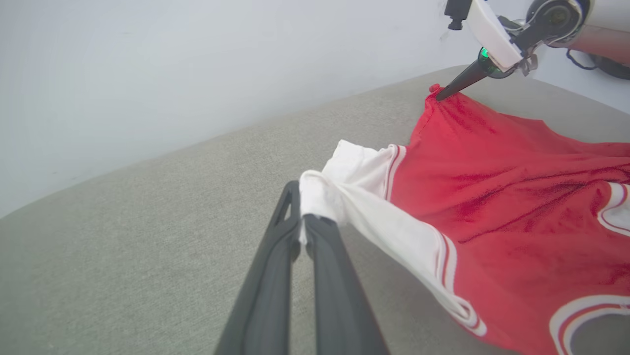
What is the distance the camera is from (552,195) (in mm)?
255

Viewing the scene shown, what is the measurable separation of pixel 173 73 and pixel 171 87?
0.030 meters

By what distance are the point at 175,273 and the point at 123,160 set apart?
0.469m

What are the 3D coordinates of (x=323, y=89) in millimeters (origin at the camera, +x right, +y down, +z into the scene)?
(23, -224, 676)

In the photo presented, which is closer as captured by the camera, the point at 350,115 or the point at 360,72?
the point at 350,115

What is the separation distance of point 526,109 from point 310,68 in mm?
465

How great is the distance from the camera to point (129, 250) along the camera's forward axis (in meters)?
0.252

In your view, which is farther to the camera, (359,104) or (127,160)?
(127,160)

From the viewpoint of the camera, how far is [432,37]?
0.741 m

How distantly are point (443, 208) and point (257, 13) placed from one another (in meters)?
0.517

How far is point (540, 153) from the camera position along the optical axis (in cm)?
30.4

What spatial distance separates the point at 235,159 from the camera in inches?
14.18

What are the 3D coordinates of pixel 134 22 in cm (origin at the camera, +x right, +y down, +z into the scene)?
(-33.3, -27.0, 42.5)

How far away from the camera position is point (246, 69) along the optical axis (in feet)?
1.832

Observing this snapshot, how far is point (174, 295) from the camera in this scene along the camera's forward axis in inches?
8.42

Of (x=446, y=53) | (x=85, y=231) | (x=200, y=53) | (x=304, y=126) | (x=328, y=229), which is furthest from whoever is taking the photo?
(x=446, y=53)

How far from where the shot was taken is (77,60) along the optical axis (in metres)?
0.419

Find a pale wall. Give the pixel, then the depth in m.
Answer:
(197, 74), 0.520 m
